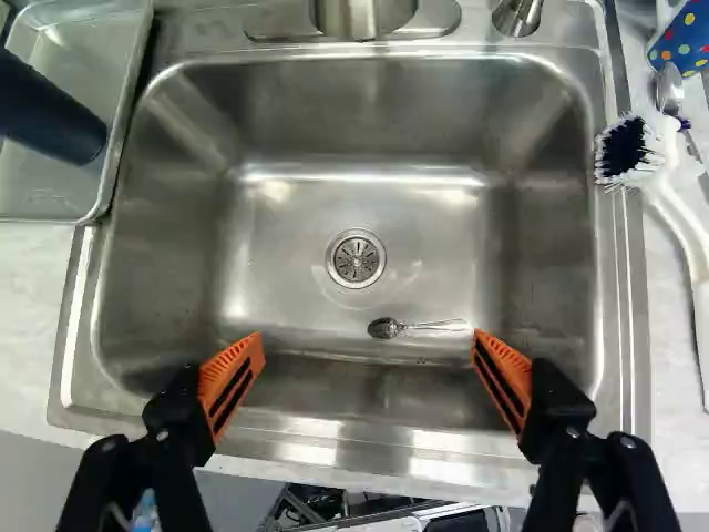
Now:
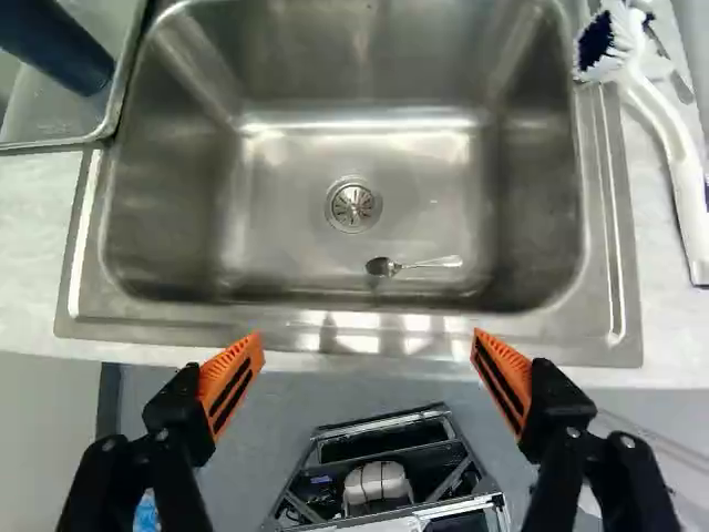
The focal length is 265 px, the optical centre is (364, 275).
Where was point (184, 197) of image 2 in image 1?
[182, 261]
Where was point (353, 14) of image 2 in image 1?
[362, 83]
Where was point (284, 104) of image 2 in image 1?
[287, 154]
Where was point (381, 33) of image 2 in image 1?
[390, 100]
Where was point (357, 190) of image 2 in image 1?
[360, 242]
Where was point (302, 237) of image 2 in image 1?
[303, 293]
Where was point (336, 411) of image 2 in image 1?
hidden
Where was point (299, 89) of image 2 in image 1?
[303, 142]
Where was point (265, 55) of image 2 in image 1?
[268, 113]
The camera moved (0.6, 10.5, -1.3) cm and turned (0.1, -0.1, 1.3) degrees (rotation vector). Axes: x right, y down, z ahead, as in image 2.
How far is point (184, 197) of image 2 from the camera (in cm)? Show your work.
Same point in image 1: (182, 261)
Lens distortion: small
With the camera's turn undone = (182, 261) rotated by (-0.1, 0.1, -1.3) degrees = (182, 266)
Parallax in y = 266 − 197 = 69 px
Pixels from centre = 266 − 275 = -9 px
Depth = (focal length × move down − pixels from centre × move ahead) ÷ parallax = (265 × 10.5 − (-9) × (-1.3)) ÷ 69 = (2782.5 − 11.7) ÷ 69 = 2770.8 ÷ 69 = 40.2 cm
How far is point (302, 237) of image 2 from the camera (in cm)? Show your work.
Same point in image 1: (303, 293)
Lens distortion: small
With the camera's turn undone = (303, 293) rotated by (-0.1, 0.1, -1.3) degrees = (304, 295)
Parallax in y = 295 − 237 = 58 px
Pixels from centre = 295 − 275 = 20 px
Depth = (focal length × move down − pixels from centre × move ahead) ÷ parallax = (265 × 10.5 − 20 × (-1.3)) ÷ 58 = (2782.5 − (-26)) ÷ 58 = 2808.5 ÷ 58 = 48.4 cm
